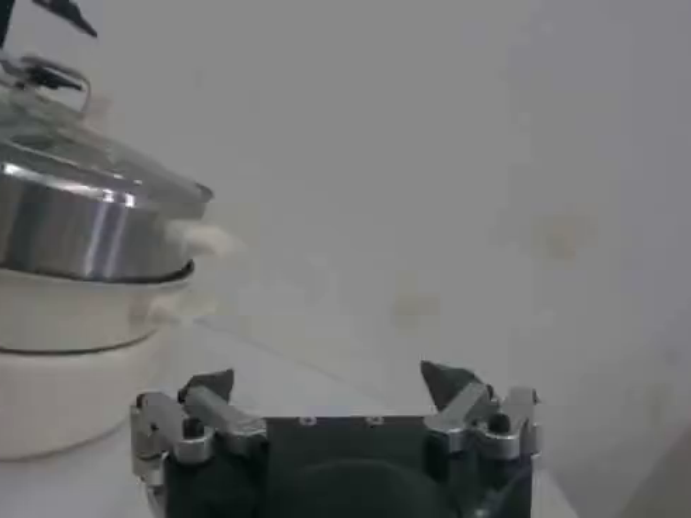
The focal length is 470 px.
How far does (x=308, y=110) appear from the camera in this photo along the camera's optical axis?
668 mm

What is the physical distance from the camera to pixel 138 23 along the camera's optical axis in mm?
692

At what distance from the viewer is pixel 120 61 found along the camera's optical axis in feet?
2.30

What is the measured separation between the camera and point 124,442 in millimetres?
385

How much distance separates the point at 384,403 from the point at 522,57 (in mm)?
512

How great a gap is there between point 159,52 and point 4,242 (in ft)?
1.74

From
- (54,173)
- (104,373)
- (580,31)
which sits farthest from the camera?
(580,31)

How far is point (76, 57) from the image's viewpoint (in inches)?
27.66

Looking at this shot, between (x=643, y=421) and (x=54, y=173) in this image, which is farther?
(x=643, y=421)

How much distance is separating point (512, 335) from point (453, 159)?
26.3 cm

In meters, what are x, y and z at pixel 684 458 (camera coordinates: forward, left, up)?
(0.686, -0.479, -0.282)

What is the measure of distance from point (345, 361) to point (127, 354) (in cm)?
39.0

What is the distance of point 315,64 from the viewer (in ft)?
2.16

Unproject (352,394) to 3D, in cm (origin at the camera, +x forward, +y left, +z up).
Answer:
(67.4, -0.9, -19.7)

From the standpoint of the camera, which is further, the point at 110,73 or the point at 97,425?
the point at 110,73

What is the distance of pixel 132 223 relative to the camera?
1.036 feet

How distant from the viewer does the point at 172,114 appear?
27.48 inches

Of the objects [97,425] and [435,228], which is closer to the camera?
[97,425]

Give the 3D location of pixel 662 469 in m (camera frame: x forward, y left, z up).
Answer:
(0.692, -0.453, -0.302)

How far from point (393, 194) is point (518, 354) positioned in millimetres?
290

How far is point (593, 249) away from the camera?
659 millimetres

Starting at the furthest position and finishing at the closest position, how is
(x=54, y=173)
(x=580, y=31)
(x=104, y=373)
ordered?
1. (x=580, y=31)
2. (x=104, y=373)
3. (x=54, y=173)

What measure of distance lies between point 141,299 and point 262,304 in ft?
1.19
